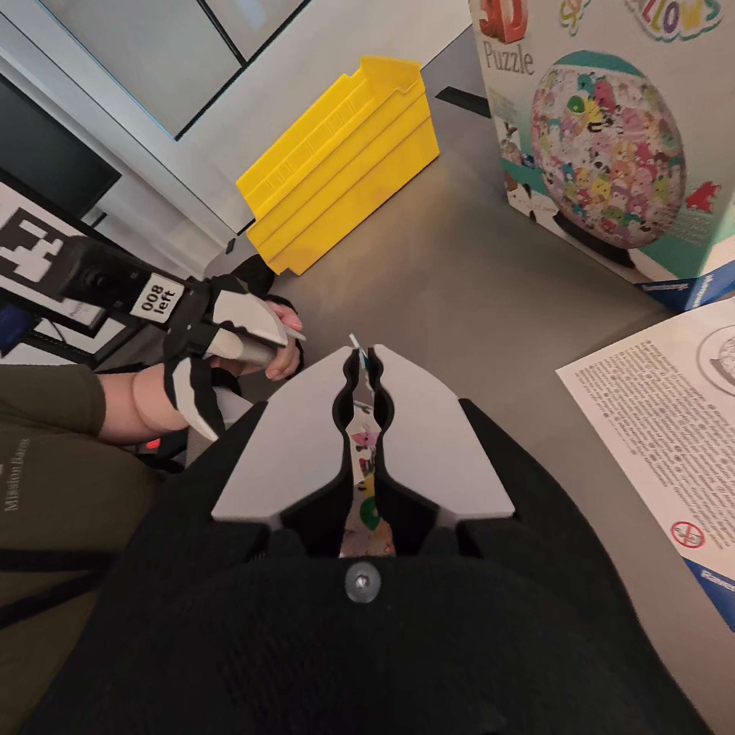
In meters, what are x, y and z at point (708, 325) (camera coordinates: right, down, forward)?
(0.208, -0.026, 0.188)

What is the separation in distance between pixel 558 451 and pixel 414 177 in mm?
405

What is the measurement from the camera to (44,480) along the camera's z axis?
0.976 feet

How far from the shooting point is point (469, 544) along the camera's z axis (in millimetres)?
60

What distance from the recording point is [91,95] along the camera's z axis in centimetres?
194.1

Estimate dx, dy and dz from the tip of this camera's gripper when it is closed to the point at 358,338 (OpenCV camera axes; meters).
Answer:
(-0.009, -0.026, 0.205)

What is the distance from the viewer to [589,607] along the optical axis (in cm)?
5.0

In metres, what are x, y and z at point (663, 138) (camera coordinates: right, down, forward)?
(0.138, -0.107, 0.144)

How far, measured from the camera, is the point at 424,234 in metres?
0.37

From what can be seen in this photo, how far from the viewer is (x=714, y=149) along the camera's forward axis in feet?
0.42

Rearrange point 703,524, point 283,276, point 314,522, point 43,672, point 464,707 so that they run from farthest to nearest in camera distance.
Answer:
point 283,276 → point 43,672 → point 703,524 → point 314,522 → point 464,707

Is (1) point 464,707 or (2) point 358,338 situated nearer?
(1) point 464,707

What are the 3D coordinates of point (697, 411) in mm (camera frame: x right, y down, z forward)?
(187, 25, 175)

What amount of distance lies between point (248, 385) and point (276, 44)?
2724 mm

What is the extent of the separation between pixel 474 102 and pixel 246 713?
2.001 feet

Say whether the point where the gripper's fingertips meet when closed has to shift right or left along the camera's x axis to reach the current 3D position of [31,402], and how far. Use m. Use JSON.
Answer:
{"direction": "left", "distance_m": 0.380}

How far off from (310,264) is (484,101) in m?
0.33

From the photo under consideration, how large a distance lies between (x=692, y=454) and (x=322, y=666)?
0.22m

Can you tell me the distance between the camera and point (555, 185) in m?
0.23

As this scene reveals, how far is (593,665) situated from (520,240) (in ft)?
1.05

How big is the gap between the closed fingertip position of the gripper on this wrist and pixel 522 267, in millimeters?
212

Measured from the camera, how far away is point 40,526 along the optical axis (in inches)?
10.87

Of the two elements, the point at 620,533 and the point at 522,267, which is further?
the point at 522,267

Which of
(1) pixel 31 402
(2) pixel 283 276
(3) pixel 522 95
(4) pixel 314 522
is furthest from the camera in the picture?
(2) pixel 283 276

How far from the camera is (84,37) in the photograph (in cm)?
181.3

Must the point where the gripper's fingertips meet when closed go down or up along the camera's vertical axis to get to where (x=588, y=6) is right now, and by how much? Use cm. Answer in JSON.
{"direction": "up", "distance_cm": 15.6}

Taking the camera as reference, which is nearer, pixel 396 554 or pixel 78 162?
pixel 396 554
